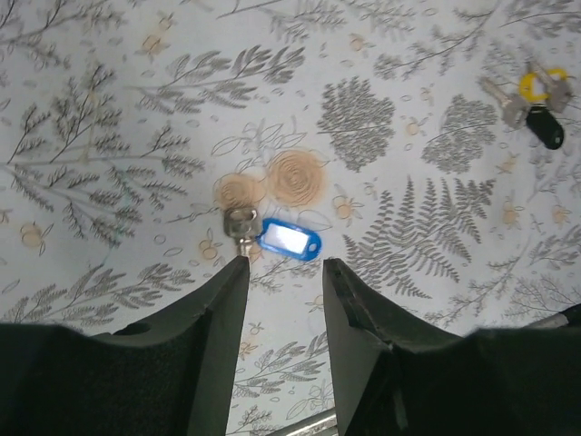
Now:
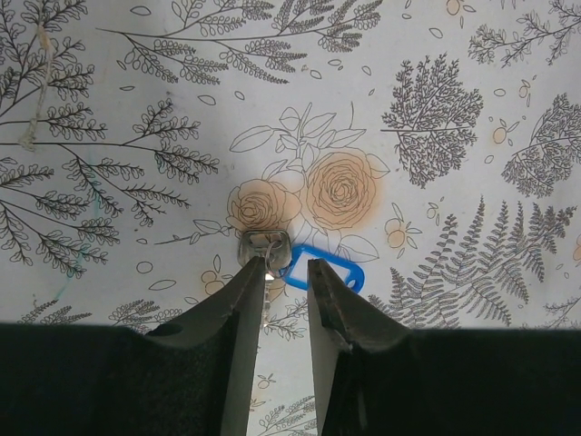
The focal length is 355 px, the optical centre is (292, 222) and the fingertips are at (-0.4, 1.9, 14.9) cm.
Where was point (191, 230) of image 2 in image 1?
[189, 211]
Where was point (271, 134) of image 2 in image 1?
[239, 142]
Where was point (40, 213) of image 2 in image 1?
[92, 204]
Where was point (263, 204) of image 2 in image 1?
[238, 191]
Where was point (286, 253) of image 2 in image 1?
[258, 224]
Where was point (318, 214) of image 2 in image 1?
[279, 196]
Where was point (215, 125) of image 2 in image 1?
[200, 139]
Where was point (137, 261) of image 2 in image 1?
[155, 235]
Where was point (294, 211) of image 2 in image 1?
[261, 194]
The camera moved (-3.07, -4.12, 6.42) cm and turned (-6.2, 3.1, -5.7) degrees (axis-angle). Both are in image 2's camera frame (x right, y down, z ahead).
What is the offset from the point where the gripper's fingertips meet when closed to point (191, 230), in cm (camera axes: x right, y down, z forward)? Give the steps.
Same point in image 1: (189, 211)
Lens distortion: small
Corrected for the turn = (189, 211) rotated by (6.2, -3.1, 5.7) degrees = (170, 160)
Disparity in y = 160 - 230 = -70 px
Pixels from centre = 160 - 222 = -62 px
Depth = (focal length * move down - pixels from centre * move ahead) / disparity = (355 * (-4.12) - (-62) * 6.42) / (-70) = (-1462.6 - (-398.04)) / (-70) = -1064.56 / (-70) = 15.2 cm
Right of the camera = (x - centre x) * depth / focal length = (191 - 292) * 15.2 / 355 = -4.3 cm
Down from the camera = (y - centre y) * depth / focal length = (230 - 222) * 15.2 / 355 = 0.3 cm
From the fingertips = (right, down, depth) - fingertips = (-4.3, 0.3, 15.2) - (-0.4, 1.9, 14.9) = (-3.9, -1.6, 0.3) cm
Would the fingertips close on that exact spot? maybe
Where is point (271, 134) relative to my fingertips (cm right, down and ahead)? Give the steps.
Same point in image 1: (239, 142)
Lens distortion: small
Corrected for the turn = (239, 142) rotated by (6.2, -3.1, 5.7) degrees = (228, 93)
Disparity in x = 228 - 271 = -43 px
Pixels from centre = 228 - 292 = -64 px
Depth = (focal length * move right - pixels from centre * move ahead) / disparity = (355 * (-3.07) - (-64) * 6.42) / (-43) = (-1089.85 - (-410.88)) / (-43) = -678.97 / (-43) = 15.8 cm
Right of the camera = (x - centre x) * depth / focal length = (271 - 292) * 15.8 / 355 = -0.9 cm
Down from the camera = (y - centre y) * depth / focal length = (134 - 222) * 15.8 / 355 = -3.9 cm
From the fingertips = (right, down, depth) - fingertips = (-0.9, -3.9, 15.8) - (-0.4, 1.9, 14.9) = (-0.5, -5.8, 0.9) cm
Would the fingertips close on that exact spot? no
